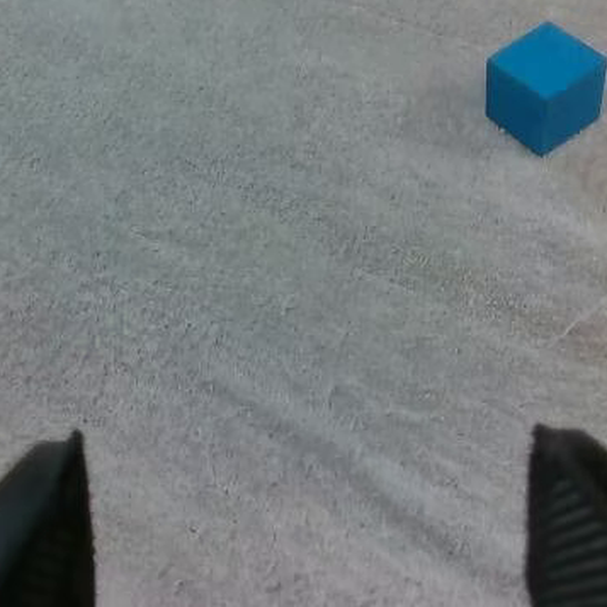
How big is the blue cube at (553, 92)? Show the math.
Actual span ≈ 5.9 cm
Opposite edges: (499, 51), (593, 122)
Span in the image = √((593 − 499)² + (122 − 51)²) = 118 px
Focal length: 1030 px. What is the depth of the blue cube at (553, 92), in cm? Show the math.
Depth = focal length × actual span ÷ span in the image = 1030 × 5.9 ÷ 118 = 51.5 cm
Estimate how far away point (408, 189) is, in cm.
51.0
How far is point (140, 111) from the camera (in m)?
0.573
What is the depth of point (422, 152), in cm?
52.5
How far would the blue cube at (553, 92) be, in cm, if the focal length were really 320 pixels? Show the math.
Depth = focal length × actual span ÷ span in the image = 320 × 5.9 ÷ 118 = 16.0 cm
